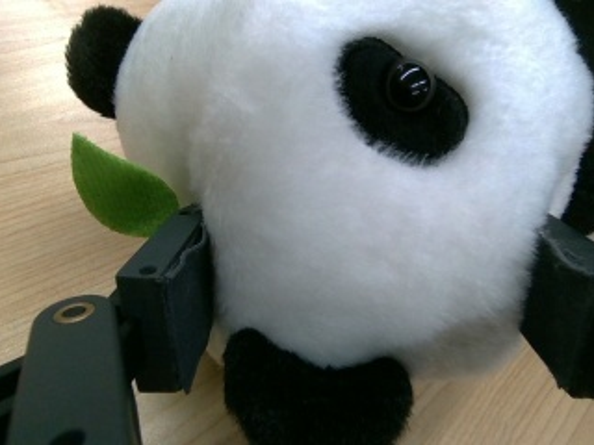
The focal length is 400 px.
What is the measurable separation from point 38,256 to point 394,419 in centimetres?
12.3

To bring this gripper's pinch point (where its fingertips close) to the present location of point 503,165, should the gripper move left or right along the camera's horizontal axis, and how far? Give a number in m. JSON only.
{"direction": "right", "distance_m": 0.026}

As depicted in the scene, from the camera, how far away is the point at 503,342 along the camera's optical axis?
8.1 cm

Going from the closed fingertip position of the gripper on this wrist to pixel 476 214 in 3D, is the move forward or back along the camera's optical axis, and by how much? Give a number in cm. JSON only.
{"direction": "back", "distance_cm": 3.3}

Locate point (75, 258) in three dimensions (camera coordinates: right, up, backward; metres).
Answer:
(-0.074, -0.012, -0.137)

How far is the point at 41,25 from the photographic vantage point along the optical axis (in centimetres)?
20.4

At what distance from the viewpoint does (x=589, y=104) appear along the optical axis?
0.267 feet

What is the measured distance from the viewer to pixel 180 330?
73 millimetres

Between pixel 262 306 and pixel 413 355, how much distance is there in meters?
0.031

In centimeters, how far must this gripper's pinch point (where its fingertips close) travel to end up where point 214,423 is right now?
6.5

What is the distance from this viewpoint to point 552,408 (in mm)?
139

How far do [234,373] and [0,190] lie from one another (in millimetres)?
124

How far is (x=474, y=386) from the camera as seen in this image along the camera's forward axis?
139 millimetres

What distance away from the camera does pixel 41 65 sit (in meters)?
0.187

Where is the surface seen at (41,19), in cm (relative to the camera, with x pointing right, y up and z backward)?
(-12.9, 10.3, -20.7)

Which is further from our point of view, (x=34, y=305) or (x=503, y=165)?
(x=34, y=305)

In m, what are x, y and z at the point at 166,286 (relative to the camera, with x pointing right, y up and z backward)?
(-0.021, -0.011, -0.067)

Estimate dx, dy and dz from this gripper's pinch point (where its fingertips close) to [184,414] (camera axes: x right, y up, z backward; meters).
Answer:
(-0.048, -0.049, -0.004)

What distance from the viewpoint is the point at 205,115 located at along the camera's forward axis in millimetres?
78

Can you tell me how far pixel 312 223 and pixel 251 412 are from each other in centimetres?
3.5

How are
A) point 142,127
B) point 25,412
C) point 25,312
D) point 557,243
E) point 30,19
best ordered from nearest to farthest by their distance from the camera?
point 25,412 < point 557,243 < point 142,127 < point 25,312 < point 30,19

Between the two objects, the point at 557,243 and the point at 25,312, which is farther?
the point at 25,312

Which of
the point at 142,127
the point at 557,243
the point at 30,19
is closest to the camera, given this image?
the point at 557,243

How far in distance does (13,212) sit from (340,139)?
0.411 ft

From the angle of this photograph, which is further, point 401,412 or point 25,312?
point 25,312

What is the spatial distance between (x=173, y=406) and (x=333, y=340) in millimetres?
67

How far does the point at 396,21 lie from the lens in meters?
0.075
